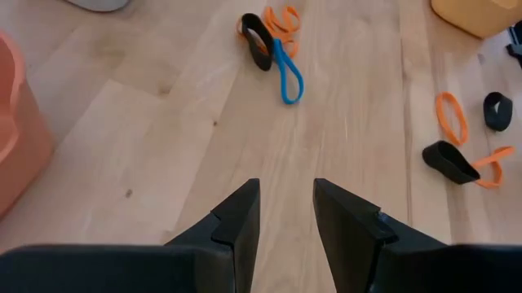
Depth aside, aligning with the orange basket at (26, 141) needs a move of thirteen centimetres to the left and one centimetre up.
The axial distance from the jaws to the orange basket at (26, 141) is three centimetres.
